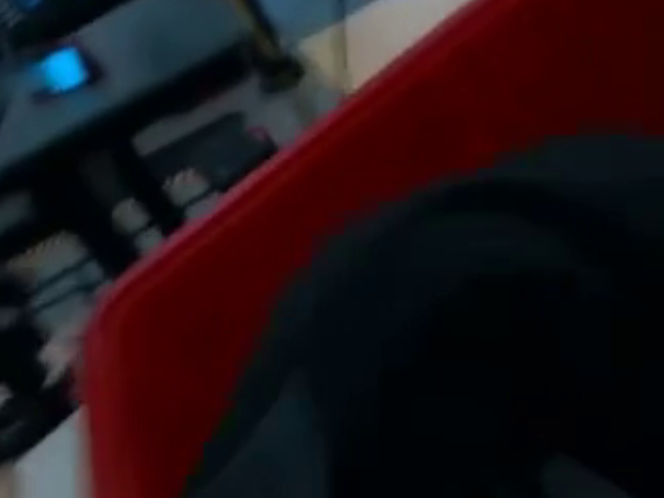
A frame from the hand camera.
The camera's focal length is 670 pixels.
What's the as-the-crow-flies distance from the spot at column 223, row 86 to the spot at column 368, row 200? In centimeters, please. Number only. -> 58.5
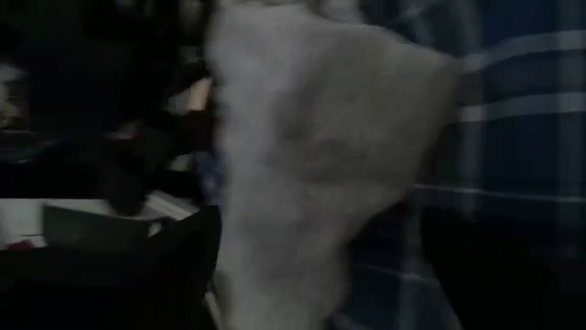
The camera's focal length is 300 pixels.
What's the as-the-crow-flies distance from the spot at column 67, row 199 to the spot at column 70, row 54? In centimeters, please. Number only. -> 34.2
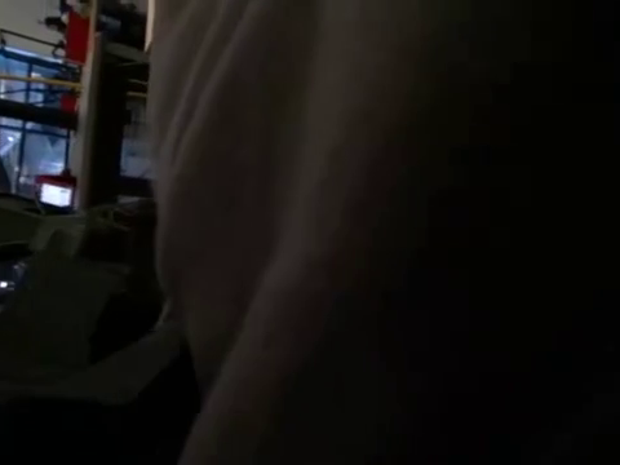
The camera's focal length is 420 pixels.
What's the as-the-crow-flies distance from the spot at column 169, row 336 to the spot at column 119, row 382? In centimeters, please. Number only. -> 1.5
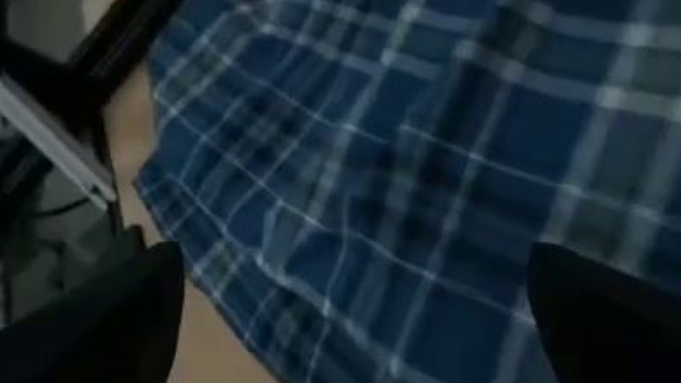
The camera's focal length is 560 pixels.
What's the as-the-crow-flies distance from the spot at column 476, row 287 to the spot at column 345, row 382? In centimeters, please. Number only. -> 6.0
